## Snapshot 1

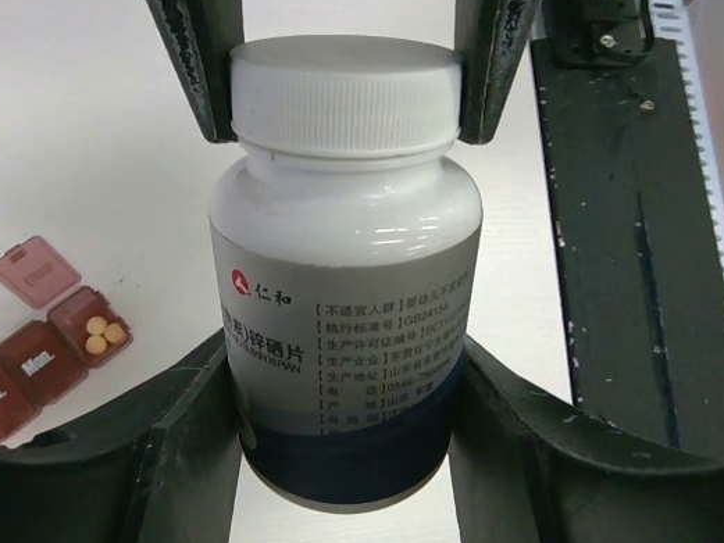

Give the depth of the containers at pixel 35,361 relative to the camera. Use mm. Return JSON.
{"estimate_mm": 264}
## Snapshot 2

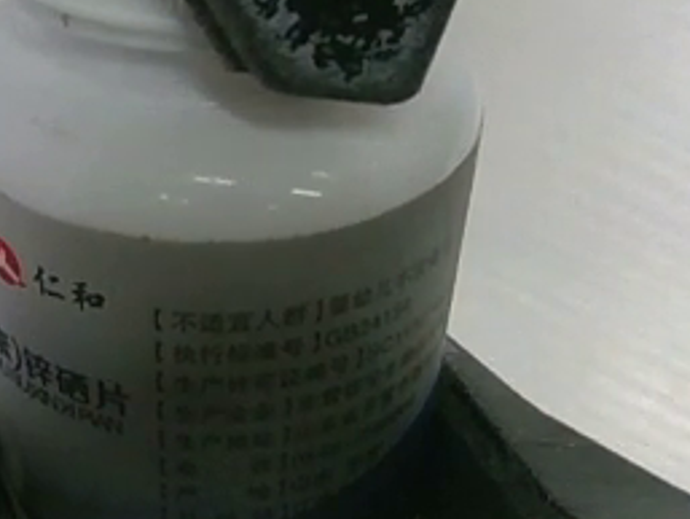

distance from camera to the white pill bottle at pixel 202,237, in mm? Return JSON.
{"estimate_mm": 80}
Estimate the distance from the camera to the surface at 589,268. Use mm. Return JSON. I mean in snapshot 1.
{"estimate_mm": 361}
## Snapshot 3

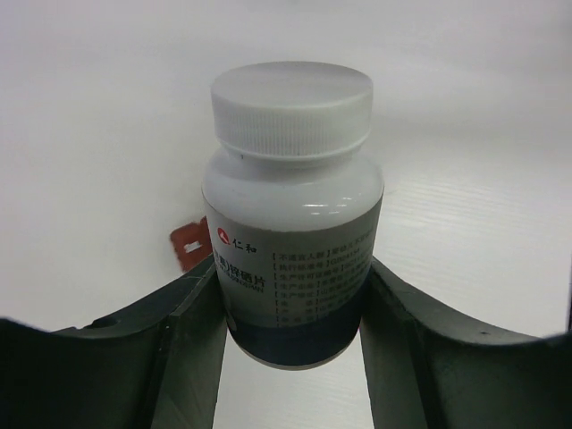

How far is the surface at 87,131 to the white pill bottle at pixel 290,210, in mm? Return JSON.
{"estimate_mm": 346}
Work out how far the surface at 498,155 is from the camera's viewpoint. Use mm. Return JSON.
{"estimate_mm": 323}
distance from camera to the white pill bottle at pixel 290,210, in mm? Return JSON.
{"estimate_mm": 77}
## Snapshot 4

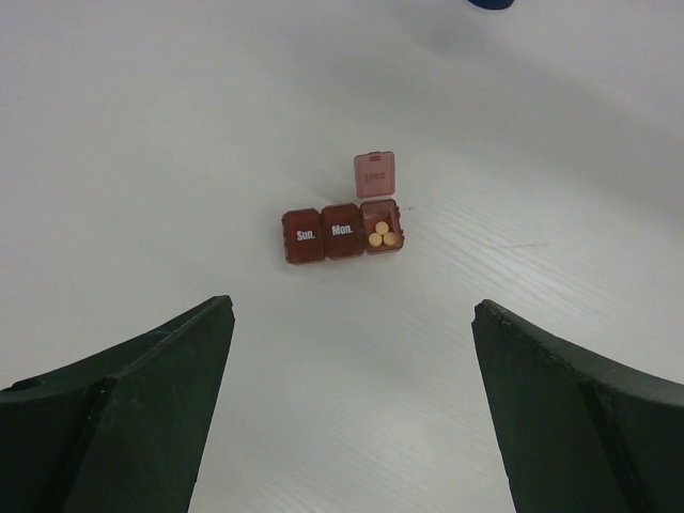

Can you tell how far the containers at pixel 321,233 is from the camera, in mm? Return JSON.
{"estimate_mm": 305}
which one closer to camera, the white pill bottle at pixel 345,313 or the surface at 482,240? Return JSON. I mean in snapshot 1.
{"estimate": "white pill bottle at pixel 345,313"}
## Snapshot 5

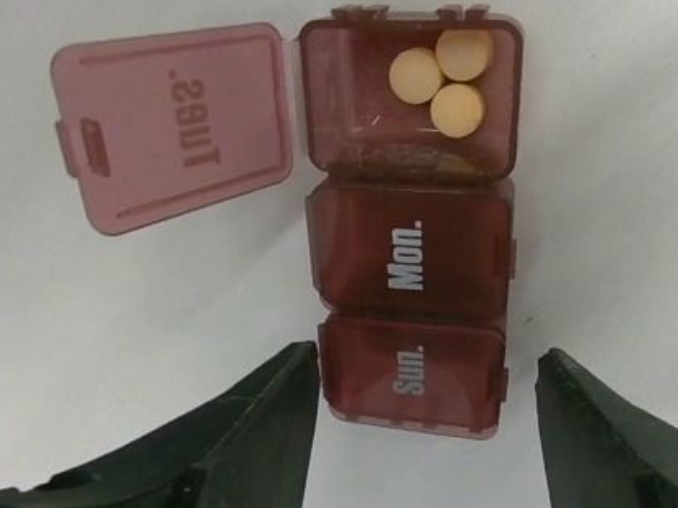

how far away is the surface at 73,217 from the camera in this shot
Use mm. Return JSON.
{"estimate_mm": 175}
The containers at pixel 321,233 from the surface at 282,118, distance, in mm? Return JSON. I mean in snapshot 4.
{"estimate_mm": 113}
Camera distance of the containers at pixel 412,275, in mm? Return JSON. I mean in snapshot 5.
{"estimate_mm": 127}
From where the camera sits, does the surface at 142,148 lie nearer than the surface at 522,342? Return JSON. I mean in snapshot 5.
{"estimate": true}
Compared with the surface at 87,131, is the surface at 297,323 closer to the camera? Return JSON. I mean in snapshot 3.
{"estimate": true}
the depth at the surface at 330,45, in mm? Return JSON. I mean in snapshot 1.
{"estimate_mm": 93}
